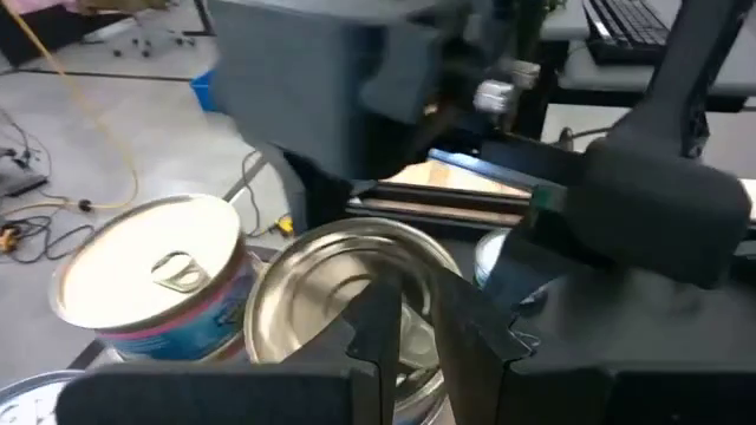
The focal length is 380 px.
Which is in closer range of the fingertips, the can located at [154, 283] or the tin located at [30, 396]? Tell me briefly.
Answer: The can, it's closer.
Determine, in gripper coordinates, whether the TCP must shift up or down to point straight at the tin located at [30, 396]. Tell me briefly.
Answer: It's down.
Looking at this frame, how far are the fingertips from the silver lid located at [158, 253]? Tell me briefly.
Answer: About 5.6 inches from the silver lid located at [158, 253].
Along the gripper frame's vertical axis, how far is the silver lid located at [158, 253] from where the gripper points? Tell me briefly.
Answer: It's 1.0 inches down in the gripper's frame.
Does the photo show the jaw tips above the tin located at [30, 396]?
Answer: Yes.
